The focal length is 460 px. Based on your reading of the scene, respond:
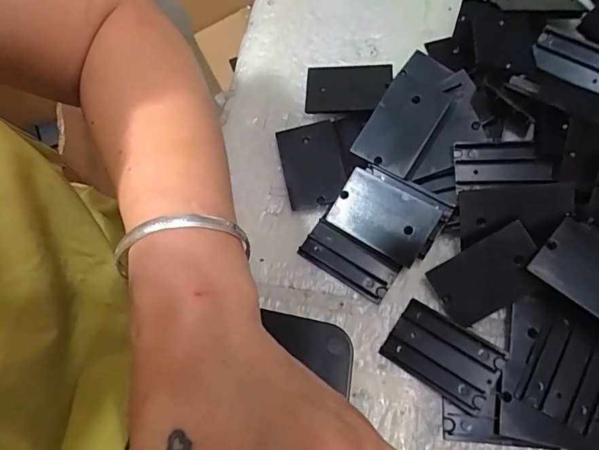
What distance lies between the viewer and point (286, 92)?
12.04 inches

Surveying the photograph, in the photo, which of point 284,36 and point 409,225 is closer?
point 409,225

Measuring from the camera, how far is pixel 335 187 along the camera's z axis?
0.27 meters

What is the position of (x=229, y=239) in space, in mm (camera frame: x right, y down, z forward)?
(-29, 6, 187)

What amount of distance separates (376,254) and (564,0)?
0.724 ft

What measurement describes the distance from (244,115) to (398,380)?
0.630 feet

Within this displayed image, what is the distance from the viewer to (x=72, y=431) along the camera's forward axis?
26.9 cm

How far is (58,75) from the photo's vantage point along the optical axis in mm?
229

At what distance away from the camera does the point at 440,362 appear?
0.23m

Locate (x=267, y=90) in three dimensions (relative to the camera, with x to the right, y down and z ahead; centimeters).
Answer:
(-2.2, -9.1, 30.8)

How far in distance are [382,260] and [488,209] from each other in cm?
6.3

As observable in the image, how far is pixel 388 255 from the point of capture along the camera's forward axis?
25.4 cm

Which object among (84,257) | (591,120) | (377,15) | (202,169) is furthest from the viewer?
(377,15)

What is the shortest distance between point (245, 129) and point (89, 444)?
0.22 meters

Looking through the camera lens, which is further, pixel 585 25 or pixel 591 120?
pixel 585 25

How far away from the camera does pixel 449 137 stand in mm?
262

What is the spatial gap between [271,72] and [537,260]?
202 millimetres

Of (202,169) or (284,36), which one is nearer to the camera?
(202,169)

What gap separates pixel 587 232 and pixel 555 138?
0.172ft

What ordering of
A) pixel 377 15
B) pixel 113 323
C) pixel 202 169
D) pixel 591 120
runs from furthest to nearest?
pixel 377 15, pixel 113 323, pixel 591 120, pixel 202 169

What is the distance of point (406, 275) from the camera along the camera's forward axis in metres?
0.25

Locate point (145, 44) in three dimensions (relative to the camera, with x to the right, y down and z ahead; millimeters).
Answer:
(-78, -91, 230)

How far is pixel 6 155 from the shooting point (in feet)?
0.63
